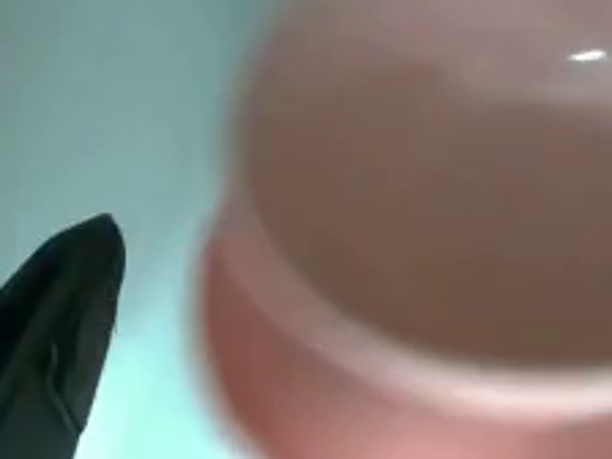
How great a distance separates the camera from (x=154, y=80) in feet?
1.031

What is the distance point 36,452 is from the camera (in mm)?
97

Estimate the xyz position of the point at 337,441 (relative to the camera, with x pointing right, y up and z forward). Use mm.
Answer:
(8, -53, 219)

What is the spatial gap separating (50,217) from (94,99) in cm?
4.7

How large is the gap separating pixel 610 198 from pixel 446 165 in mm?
44

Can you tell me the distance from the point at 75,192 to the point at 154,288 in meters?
0.050

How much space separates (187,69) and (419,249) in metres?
0.120

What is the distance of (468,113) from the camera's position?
239mm

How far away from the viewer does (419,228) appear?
234 mm

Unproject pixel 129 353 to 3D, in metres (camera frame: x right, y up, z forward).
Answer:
(-0.049, -0.036, 0.262)

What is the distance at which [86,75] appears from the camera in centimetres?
32.7

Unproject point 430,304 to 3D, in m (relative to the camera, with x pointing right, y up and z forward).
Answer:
(0.032, -0.020, 0.226)

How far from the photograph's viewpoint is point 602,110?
0.746 ft

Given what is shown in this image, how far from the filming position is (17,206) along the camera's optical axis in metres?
0.306

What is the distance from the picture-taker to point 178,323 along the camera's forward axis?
0.262m

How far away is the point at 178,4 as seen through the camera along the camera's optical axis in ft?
1.079
